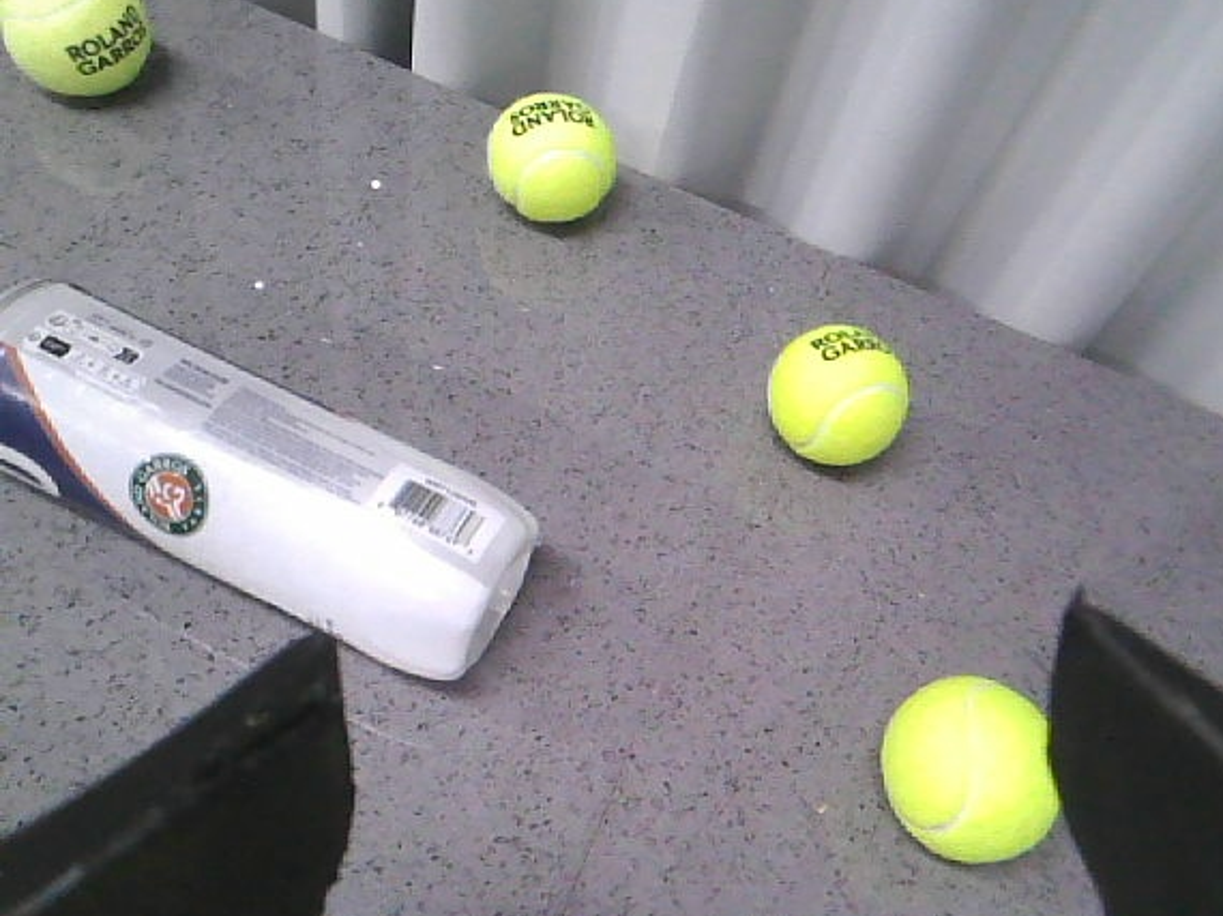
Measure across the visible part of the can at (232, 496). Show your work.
Real size ≈ 7.1 cm
Edge pixels: (197, 567), (285, 390)
Apparent size = sqrt((285 - 197)^2 + (567 - 390)^2) = 198 px
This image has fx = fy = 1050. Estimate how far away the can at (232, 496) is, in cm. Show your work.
Depth = focal length * real size / apparent size = 1050 * 7.1 / 198 = 37.7 cm
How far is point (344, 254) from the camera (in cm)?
54.3
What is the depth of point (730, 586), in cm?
47.2
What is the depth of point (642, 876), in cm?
38.6
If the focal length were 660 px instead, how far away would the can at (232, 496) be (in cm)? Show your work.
Depth = focal length * real size / apparent size = 660 * 7.1 / 198 = 23.7 cm
